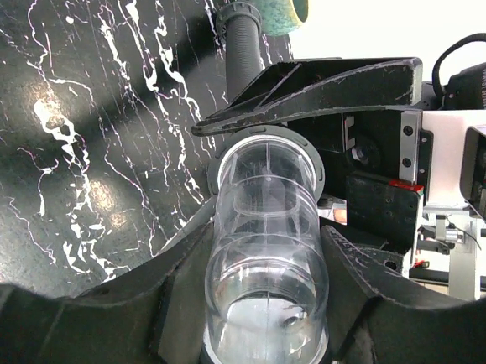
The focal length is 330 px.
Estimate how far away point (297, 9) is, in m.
0.590
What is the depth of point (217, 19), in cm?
49.1
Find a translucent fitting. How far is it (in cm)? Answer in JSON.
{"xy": [265, 277], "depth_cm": 10.4}
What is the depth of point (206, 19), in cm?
47.2
